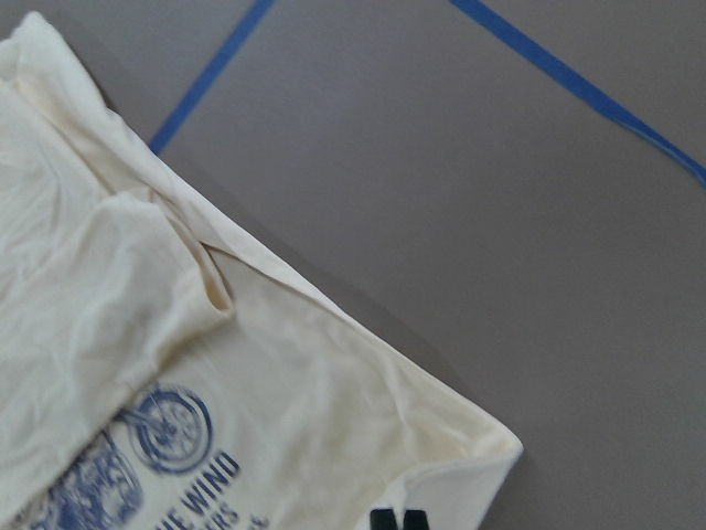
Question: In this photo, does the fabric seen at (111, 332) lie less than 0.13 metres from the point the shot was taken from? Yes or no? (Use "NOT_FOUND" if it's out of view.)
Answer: no

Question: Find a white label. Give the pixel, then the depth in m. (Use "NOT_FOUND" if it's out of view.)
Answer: NOT_FOUND

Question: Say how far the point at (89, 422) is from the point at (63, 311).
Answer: about 0.070 metres

